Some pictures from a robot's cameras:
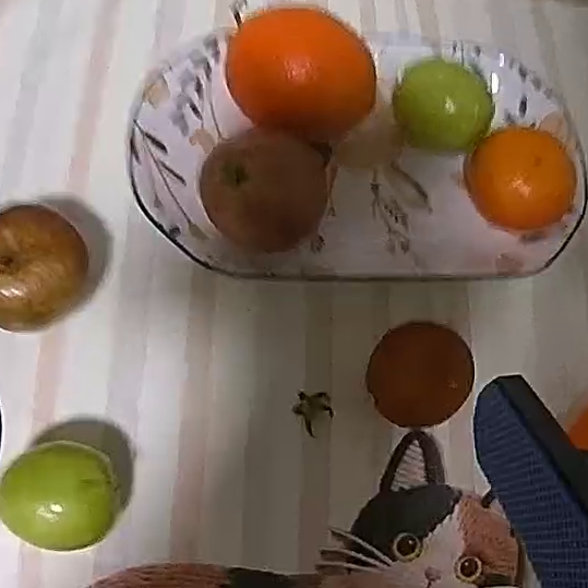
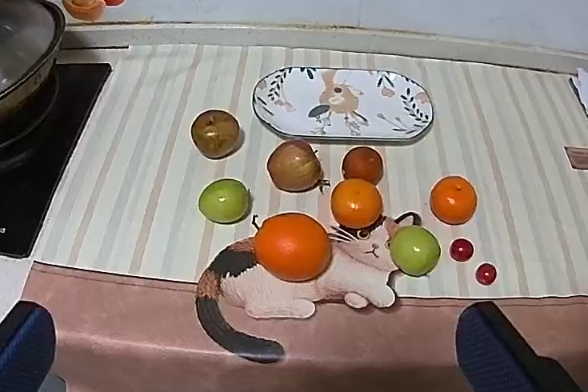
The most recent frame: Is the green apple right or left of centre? right
